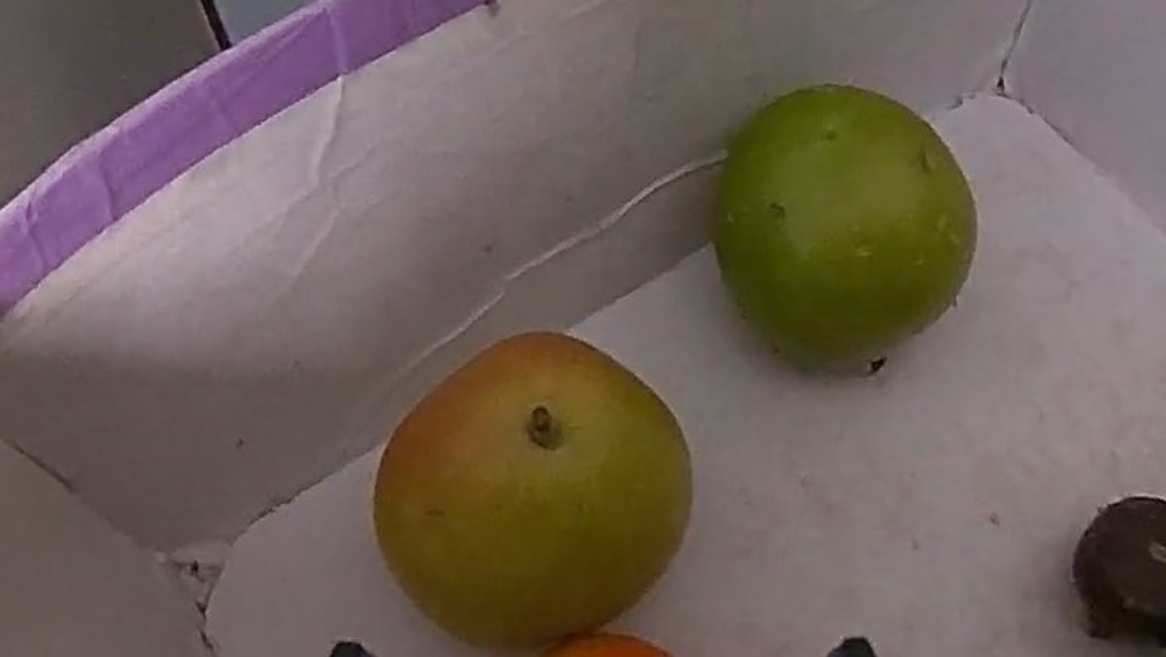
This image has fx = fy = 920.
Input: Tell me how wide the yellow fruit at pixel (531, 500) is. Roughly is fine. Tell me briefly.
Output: Maybe 6 cm.
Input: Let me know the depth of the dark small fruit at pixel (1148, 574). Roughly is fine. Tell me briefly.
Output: The dark small fruit at pixel (1148, 574) sits about 18 cm away.
